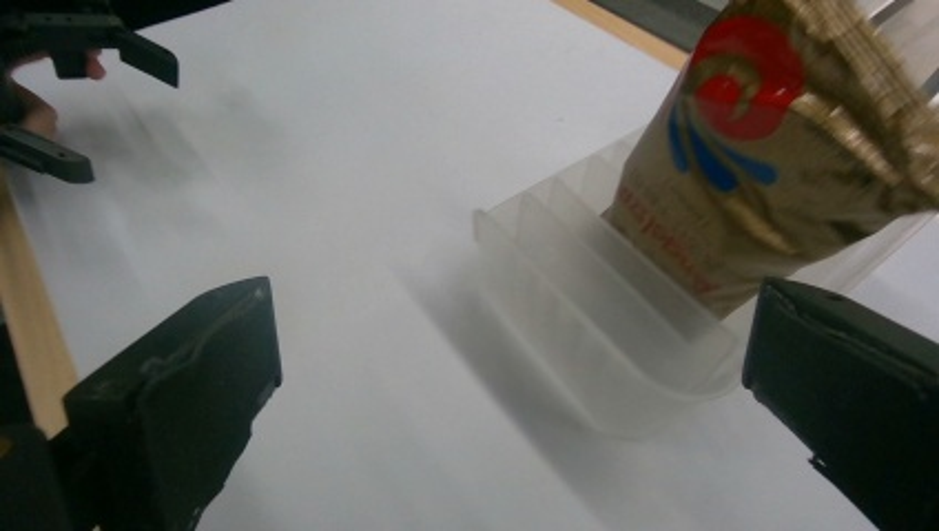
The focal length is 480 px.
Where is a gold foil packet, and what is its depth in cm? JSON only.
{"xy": [785, 160], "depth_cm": 15.2}
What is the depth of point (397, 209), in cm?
34.1
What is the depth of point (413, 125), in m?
0.391
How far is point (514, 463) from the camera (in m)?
0.245
